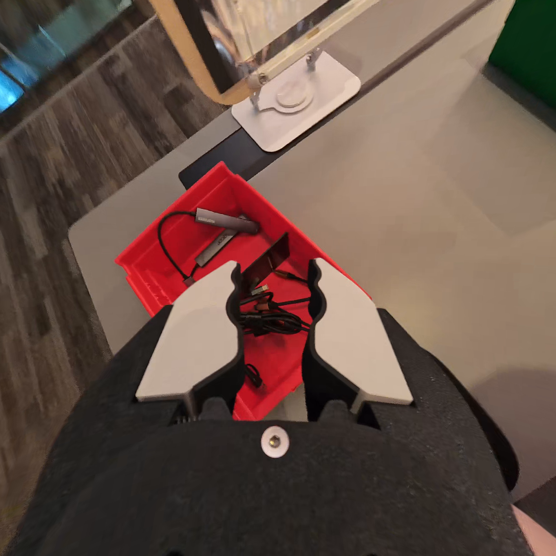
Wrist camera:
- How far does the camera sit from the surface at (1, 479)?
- 1.213 m
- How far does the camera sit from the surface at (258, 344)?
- 0.365 m
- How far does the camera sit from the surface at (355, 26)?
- 0.481 m
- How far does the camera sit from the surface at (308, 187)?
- 0.415 m
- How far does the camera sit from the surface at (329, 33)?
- 0.308 m
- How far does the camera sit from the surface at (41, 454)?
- 1.198 m
